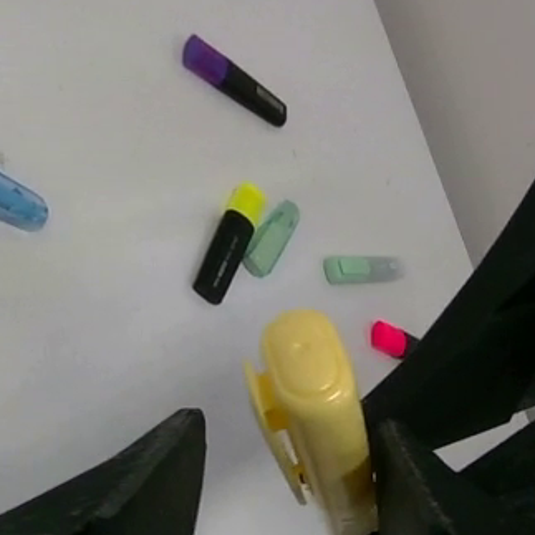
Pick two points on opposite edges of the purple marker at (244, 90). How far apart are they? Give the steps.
Actual size ≈ 10.5 cm
Opposite edges: (184, 46), (286, 121)
Apparent size = sqrt((286 - 184)^2 + (121 - 46)^2) = 127 px
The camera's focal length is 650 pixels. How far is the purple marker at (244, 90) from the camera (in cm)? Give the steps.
Distance from the camera = focal length * actual size / apparent size = 650 * 10.5 / 127 = 53.7 cm
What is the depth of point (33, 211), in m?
0.366
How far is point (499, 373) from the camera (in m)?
0.169
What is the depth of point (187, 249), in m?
0.459
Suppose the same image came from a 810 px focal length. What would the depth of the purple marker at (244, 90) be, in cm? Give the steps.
Distance from the camera = focal length * actual size / apparent size = 810 * 10.5 / 127 = 67.0 cm
